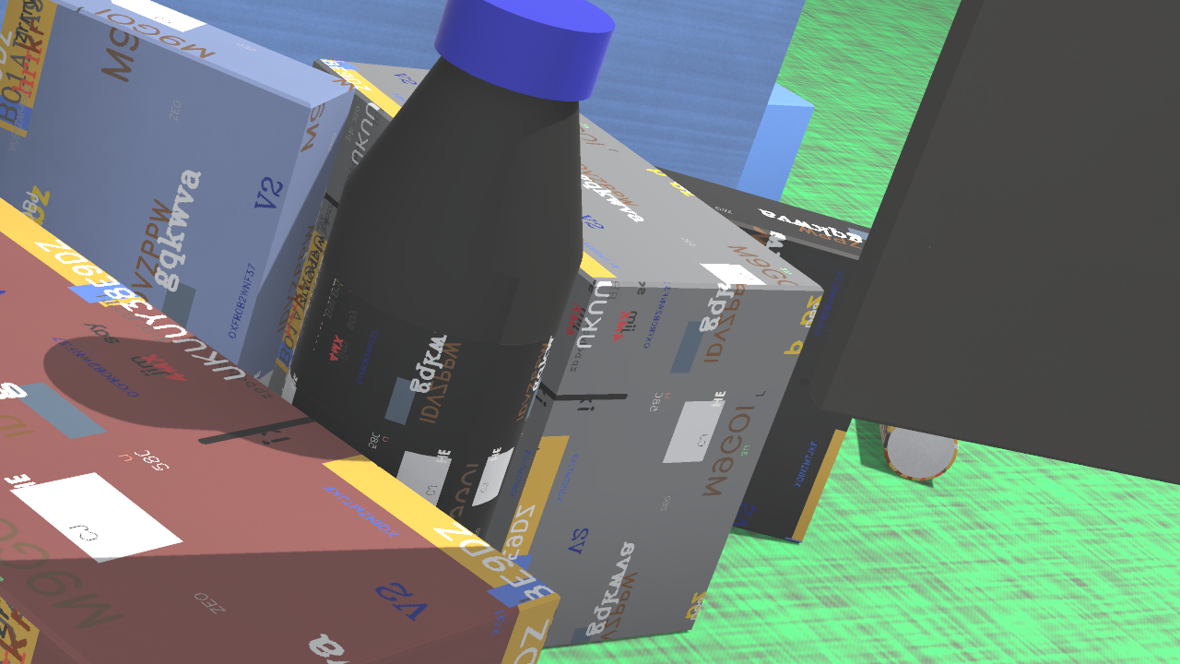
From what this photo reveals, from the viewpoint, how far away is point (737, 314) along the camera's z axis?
458mm

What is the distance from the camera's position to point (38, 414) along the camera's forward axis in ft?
1.217

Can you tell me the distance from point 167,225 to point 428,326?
0.370ft

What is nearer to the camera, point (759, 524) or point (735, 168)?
point (759, 524)

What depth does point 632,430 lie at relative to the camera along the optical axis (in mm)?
457

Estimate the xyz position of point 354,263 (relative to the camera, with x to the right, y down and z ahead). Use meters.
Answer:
(-0.042, -0.012, 0.395)

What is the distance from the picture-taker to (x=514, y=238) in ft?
1.276

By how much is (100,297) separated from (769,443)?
0.193 meters

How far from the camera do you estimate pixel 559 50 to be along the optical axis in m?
0.381

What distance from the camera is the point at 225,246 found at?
479mm

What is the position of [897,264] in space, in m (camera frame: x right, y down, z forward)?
(0.054, -0.012, 0.388)

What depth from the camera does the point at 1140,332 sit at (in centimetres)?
40.5

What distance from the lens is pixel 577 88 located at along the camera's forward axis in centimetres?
38.8

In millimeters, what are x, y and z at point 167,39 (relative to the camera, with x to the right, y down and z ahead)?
(-91, -63, 473)

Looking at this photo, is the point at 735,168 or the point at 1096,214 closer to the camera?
the point at 1096,214

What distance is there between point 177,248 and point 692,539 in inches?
5.11

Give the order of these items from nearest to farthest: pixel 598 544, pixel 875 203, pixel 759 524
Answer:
pixel 598 544 < pixel 759 524 < pixel 875 203

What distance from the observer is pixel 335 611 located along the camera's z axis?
344 mm

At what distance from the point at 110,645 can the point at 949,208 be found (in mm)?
163

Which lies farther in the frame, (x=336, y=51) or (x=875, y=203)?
(x=875, y=203)

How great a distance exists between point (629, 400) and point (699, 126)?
0.219 metres

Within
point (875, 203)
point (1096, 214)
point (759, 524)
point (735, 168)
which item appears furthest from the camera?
point (875, 203)
